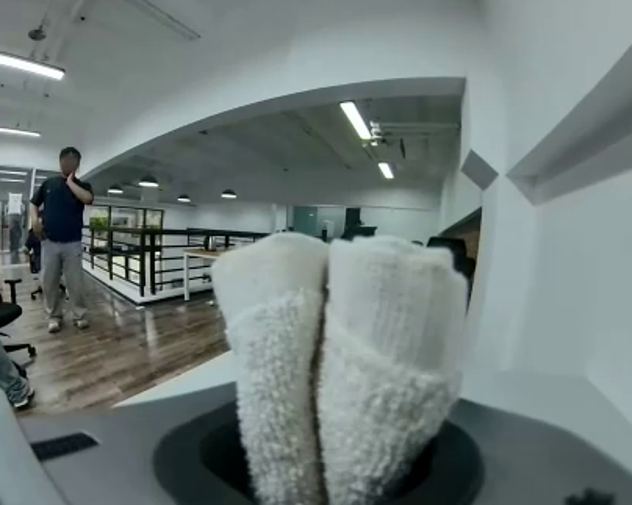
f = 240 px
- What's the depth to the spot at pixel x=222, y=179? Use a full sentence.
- The image puts the spot at pixel x=222, y=179 at a depth of 5.20 m.
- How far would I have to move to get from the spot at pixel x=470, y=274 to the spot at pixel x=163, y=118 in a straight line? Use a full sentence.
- The spot at pixel x=163, y=118 lies at a distance from the spot at pixel x=470, y=274 of about 3.65 m.
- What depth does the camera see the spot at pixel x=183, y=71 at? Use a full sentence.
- The spot at pixel x=183, y=71 has a depth from the camera of 2.23 m.
